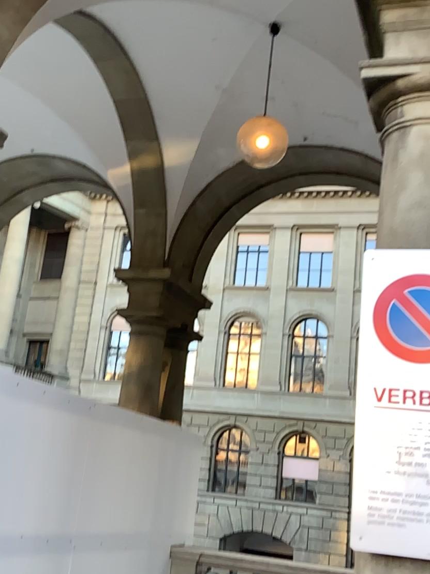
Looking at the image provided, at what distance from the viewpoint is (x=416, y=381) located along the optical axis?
2767mm

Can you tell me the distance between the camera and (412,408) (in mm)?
2748

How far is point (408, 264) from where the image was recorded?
9.40ft

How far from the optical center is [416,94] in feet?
10.2

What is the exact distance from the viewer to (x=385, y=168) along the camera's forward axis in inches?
125

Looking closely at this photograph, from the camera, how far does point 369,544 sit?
270cm
